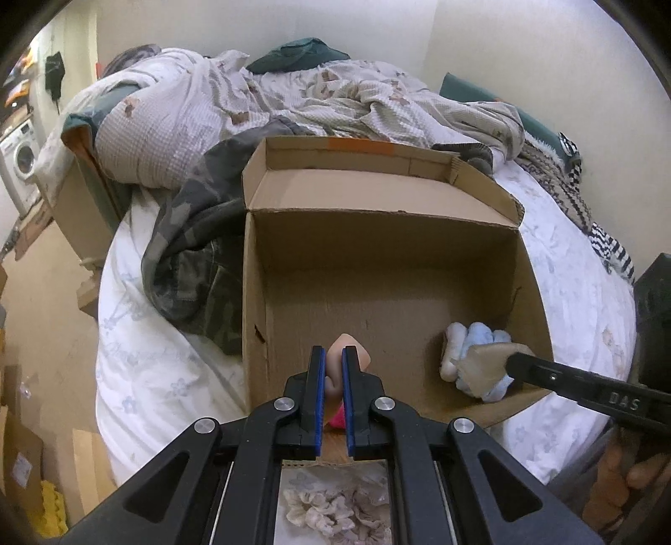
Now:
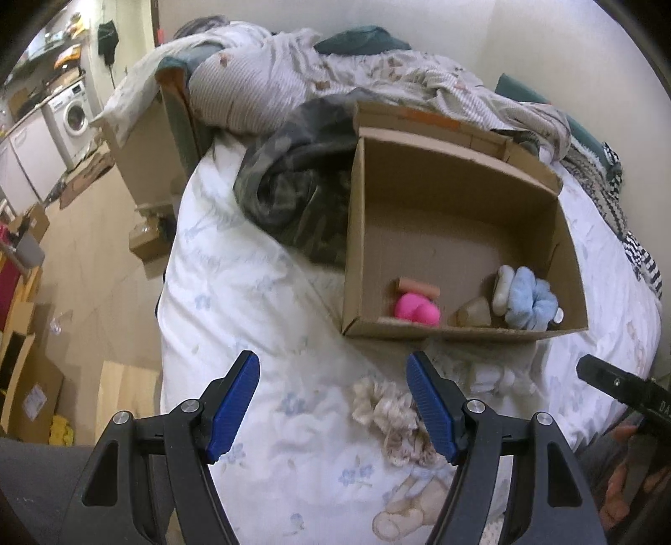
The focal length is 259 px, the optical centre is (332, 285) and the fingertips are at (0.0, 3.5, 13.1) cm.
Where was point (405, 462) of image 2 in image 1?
out of view
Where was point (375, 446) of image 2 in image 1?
[317, 538]
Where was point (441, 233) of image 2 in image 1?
[375, 295]
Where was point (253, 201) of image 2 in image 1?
[152, 294]
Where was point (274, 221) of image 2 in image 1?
[177, 316]
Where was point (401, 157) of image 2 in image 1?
[305, 226]
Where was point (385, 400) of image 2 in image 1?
[313, 510]
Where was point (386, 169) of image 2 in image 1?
[292, 238]
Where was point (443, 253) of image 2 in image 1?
[379, 320]
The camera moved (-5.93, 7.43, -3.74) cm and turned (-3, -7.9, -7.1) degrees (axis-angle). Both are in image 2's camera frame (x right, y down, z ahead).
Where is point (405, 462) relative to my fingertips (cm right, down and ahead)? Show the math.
Same point in image 1: out of view, so can't triangulate
Depth ≈ 18.9 cm
Right of the camera ≈ 6.6 cm
Down from the camera ≈ 16.2 cm
From the fingertips = (right, down, depth) - fingertips = (6.6, 16.2, 18.9) - (0.0, 3.5, 13.1) = (6.6, 12.7, 5.8) cm
Is that point where the fingertips would close? no
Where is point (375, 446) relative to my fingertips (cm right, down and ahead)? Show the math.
Same point in image 1: (317, 538)
Lens distortion: too large to triangulate
Depth ≈ 20.1 cm
Right of the camera ≈ 3.9 cm
Down from the camera ≈ 14.7 cm
From the fingertips = (right, down, depth) - fingertips = (3.9, 14.7, 20.1) - (0.0, 3.5, 13.1) = (3.9, 11.2, 7.0) cm
Is that point where the fingertips would close? no
